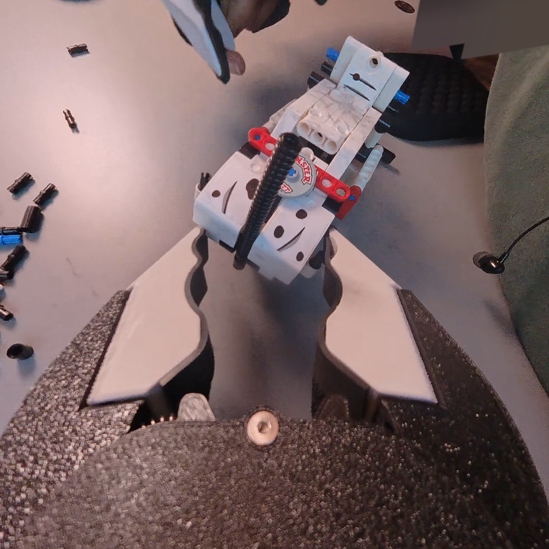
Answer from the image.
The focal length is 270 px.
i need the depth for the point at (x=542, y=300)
The point at (x=542, y=300) appears at a camera distance of 20.7 centimetres.
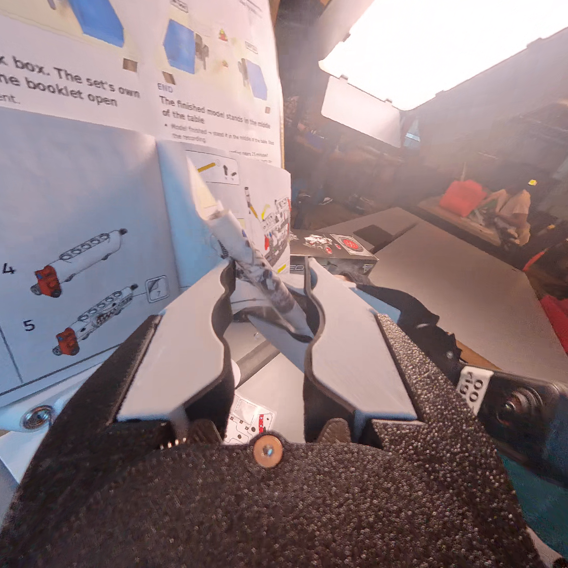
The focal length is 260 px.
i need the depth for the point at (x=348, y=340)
The point at (x=348, y=340) appears at a camera distance of 8.5 centimetres.
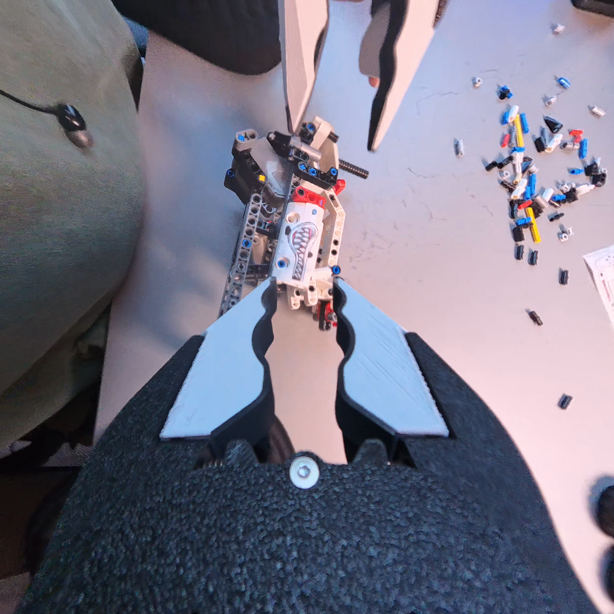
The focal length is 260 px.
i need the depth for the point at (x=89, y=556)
The point at (x=89, y=556) appears at a camera distance of 4.3 centimetres.
